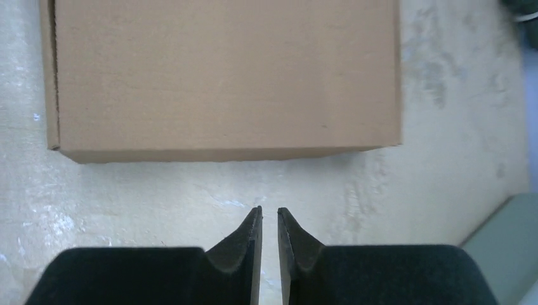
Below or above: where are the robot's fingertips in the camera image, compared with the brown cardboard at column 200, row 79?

Below.

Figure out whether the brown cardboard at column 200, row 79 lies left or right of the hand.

Left.

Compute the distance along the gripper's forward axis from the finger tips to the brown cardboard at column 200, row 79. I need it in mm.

Roughly 79 mm.

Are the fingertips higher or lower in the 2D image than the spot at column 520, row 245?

Higher.

